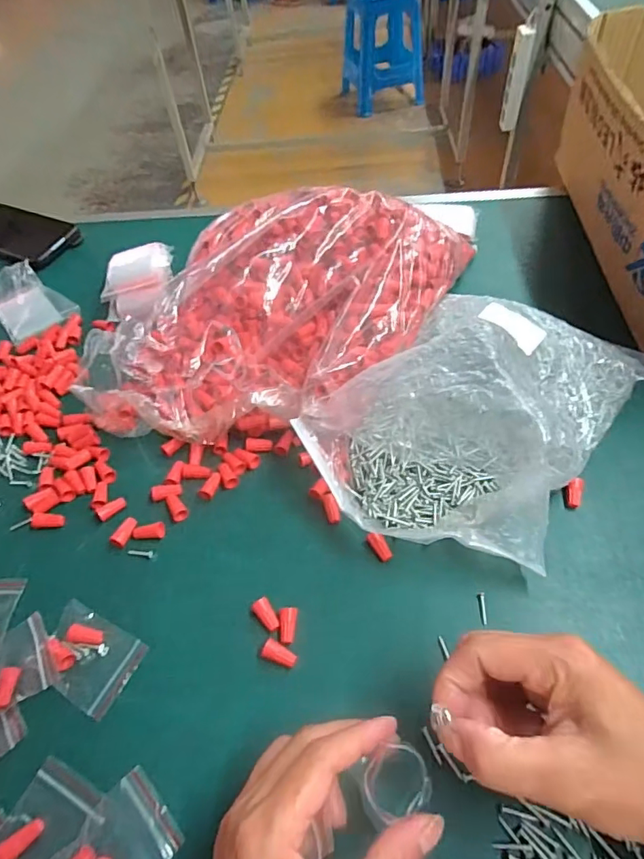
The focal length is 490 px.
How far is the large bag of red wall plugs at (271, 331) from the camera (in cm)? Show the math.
Opposite edges: (92, 419), (423, 212)
Physical size: about 35.3 cm
Size in pixels = sqrt((423 - 92)^2 + (419 - 212)^2) = 390 px
Depth = focal length * physical size / size in pixels = 490 * 35.3 / 390 = 44.4 cm
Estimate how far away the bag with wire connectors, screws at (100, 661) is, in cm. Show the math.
Opposite edges: (60, 618), (138, 667)
Physical size: about 6.3 cm
Size in pixels = sqrt((138 - 60)^2 + (667 - 618)^2) = 92 px
Depth = focal length * physical size / size in pixels = 490 * 6.3 / 92 = 33.6 cm
